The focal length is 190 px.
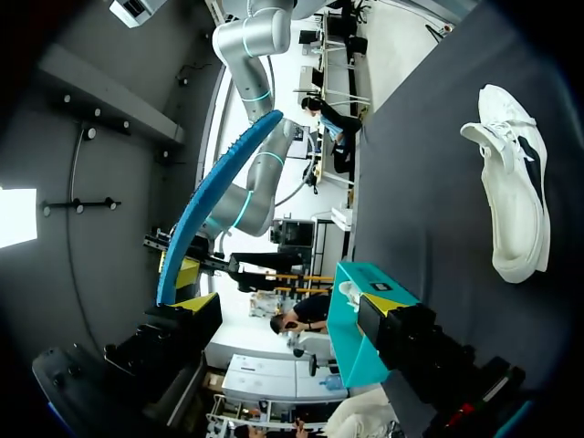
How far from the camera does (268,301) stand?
3.409m

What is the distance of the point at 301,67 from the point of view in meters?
2.936

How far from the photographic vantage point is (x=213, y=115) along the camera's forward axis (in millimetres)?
2746

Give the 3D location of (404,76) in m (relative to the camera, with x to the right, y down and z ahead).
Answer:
(1.209, -1.562, 1.312)

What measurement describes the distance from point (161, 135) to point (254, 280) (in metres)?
2.477

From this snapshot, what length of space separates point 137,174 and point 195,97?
1.782 meters

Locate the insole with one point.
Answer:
(215, 196)

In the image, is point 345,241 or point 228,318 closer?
point 345,241

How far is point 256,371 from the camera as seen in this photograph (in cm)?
239.8

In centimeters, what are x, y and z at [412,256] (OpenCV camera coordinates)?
(32.7, 8.9, 43.6)

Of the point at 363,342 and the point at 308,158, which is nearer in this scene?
the point at 363,342

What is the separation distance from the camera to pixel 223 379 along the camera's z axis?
87.78 inches

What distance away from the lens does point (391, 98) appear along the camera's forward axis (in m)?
0.533

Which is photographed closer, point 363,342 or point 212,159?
point 363,342

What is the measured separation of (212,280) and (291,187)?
2.327m

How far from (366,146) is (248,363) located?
134.48 inches

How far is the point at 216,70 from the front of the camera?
2.652 meters

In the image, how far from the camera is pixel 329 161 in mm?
3007
